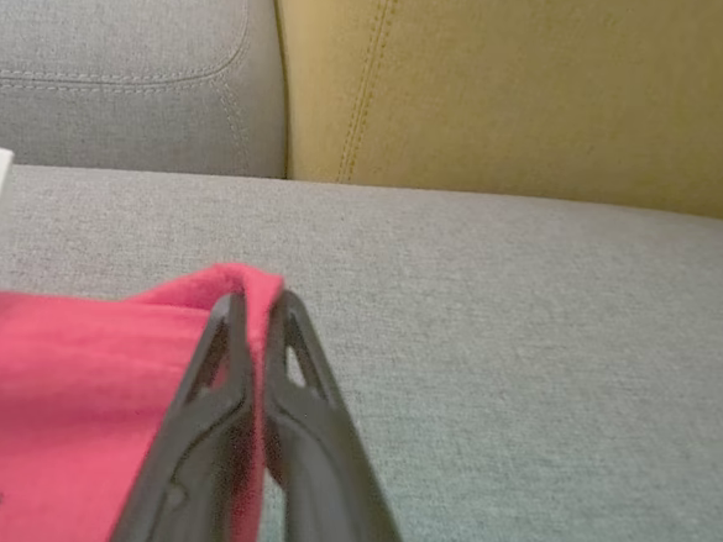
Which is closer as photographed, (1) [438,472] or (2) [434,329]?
(1) [438,472]

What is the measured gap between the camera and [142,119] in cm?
36.7

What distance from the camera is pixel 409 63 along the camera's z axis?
32.6 cm

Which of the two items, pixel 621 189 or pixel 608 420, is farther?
pixel 621 189

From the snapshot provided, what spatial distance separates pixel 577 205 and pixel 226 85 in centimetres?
22.4

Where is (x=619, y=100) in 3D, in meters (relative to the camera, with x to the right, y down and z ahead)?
(0.134, -0.090, 0.348)

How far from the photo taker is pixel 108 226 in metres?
0.222

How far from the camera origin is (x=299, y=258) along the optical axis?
230mm

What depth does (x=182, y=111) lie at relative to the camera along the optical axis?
376 millimetres

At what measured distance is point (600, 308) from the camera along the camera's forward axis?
24.9 cm

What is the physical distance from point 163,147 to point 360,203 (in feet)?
0.553

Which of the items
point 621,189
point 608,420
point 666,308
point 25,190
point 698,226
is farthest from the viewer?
point 621,189

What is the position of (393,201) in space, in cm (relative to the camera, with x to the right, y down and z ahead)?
(1.4, -3.1, 28.5)

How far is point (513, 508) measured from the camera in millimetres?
177

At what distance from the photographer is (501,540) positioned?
16.9 centimetres

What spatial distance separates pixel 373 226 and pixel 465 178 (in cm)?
13.3

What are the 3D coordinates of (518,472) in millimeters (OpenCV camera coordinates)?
(44, 58, 185)

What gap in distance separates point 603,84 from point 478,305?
17.2 cm

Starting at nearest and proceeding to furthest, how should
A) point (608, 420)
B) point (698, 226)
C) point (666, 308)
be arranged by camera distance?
1. point (608, 420)
2. point (666, 308)
3. point (698, 226)

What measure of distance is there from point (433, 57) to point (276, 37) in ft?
0.604

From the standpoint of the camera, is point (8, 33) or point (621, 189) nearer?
point (8, 33)

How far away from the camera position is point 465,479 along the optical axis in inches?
7.03

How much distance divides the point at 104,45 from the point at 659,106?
1.053 ft
